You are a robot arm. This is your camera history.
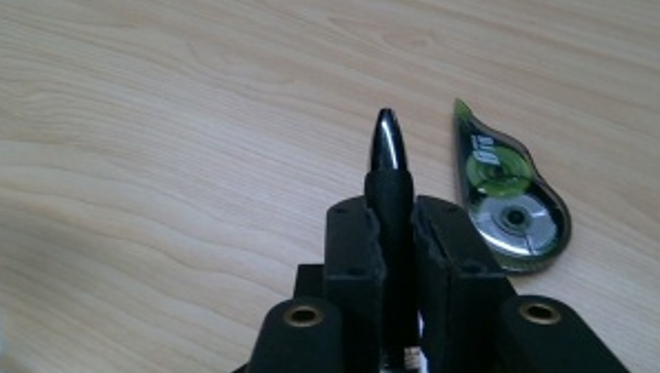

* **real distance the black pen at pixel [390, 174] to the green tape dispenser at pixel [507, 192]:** 14 cm
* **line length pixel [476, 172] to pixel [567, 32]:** 14 cm
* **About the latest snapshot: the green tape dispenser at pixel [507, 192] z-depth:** 22 cm
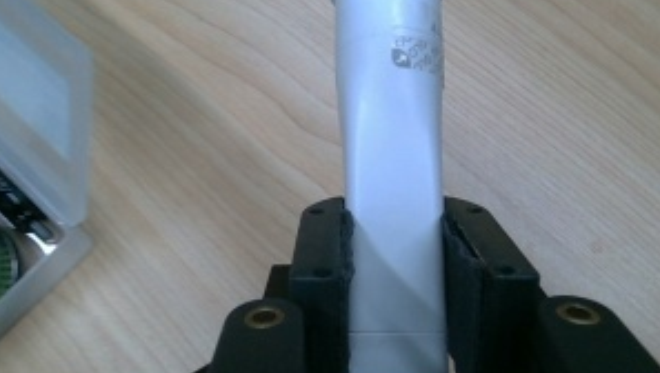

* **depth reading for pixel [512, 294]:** 7 cm
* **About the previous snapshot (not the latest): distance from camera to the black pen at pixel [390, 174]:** 11 cm
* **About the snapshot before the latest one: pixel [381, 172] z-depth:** 11 cm
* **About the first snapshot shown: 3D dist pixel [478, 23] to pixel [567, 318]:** 29 cm
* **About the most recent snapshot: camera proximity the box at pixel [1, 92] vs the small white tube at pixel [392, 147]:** the small white tube
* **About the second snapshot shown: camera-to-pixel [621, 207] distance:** 18 cm
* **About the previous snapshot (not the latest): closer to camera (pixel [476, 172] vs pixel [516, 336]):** pixel [516, 336]
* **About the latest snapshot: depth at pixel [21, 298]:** 18 cm
